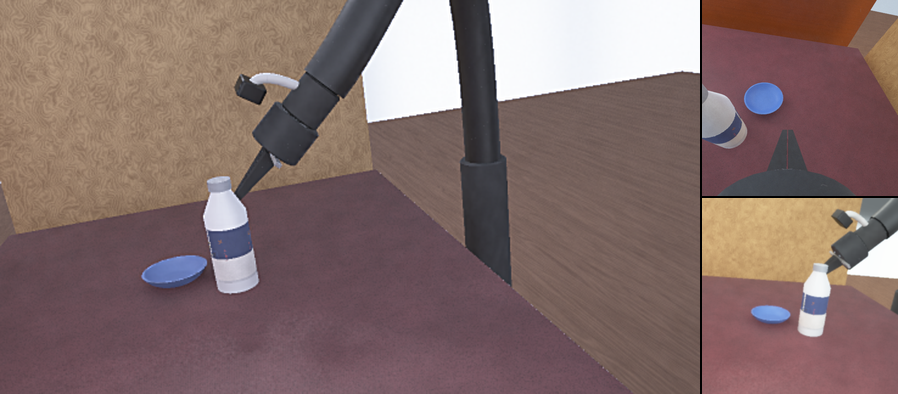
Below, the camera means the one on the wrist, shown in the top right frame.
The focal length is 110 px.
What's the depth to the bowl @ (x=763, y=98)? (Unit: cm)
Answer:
26 cm
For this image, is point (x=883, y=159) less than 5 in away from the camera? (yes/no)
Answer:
no
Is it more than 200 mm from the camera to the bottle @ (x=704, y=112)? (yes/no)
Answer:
no
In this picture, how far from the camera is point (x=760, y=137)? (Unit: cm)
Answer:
21 cm
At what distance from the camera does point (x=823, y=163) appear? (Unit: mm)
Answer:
216 mm
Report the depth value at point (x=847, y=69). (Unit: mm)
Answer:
408 mm
